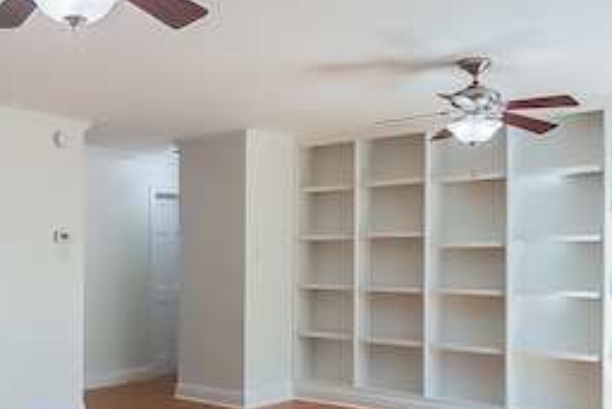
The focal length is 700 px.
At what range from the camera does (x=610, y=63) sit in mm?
4389

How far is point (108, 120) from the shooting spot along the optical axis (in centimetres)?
543

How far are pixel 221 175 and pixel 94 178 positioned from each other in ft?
5.00

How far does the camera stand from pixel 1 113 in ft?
15.9

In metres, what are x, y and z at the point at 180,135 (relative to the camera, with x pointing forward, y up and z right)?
(6.20, 0.59, -1.14)

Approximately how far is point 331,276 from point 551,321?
191 cm

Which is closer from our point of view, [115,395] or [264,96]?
[264,96]

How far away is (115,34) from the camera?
3.37 metres

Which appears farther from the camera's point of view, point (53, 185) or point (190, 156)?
point (190, 156)

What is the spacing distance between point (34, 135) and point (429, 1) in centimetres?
319

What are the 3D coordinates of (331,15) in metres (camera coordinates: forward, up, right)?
(3.28, 0.82, 0.08)

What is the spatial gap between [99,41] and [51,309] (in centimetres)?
245

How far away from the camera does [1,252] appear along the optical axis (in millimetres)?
4771

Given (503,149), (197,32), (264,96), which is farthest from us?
(503,149)

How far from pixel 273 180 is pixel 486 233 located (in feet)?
6.10

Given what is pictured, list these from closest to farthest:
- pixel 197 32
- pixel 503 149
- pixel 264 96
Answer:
pixel 197 32 < pixel 264 96 < pixel 503 149

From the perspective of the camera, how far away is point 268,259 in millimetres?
6325

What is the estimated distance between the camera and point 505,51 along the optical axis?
3951 mm

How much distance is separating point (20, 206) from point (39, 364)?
120 centimetres

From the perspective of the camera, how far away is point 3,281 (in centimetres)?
477

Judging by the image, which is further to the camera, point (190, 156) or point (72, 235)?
point (190, 156)

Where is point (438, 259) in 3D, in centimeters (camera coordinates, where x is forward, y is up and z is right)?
(606, -49, 107)

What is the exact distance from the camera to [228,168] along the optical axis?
6.21 m
